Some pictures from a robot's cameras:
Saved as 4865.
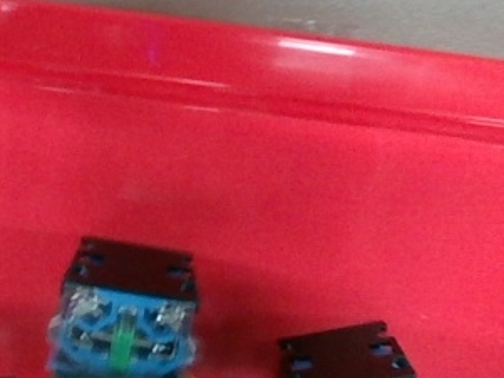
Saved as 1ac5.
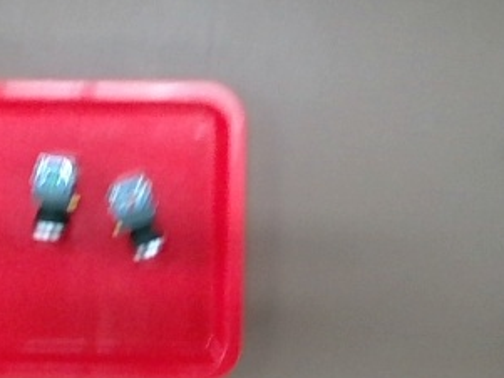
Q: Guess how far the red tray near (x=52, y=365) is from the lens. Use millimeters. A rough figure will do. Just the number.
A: 591
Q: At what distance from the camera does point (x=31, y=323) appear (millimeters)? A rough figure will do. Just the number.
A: 593
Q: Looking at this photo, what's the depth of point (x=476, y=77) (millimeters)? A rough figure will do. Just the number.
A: 619
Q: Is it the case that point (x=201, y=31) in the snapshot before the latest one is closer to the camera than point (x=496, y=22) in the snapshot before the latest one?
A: yep
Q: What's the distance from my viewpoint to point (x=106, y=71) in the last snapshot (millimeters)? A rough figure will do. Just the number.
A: 577
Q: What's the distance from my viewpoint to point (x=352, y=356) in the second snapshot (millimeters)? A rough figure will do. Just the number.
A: 640
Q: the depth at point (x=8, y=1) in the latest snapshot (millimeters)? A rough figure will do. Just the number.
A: 557
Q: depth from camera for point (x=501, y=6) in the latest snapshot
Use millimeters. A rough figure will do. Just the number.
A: 614
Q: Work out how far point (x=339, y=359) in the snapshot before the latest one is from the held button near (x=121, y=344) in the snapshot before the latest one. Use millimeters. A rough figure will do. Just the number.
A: 65
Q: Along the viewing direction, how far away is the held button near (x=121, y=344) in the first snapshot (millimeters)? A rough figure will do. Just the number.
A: 166
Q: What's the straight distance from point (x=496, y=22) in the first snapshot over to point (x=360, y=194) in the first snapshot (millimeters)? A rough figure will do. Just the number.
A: 58
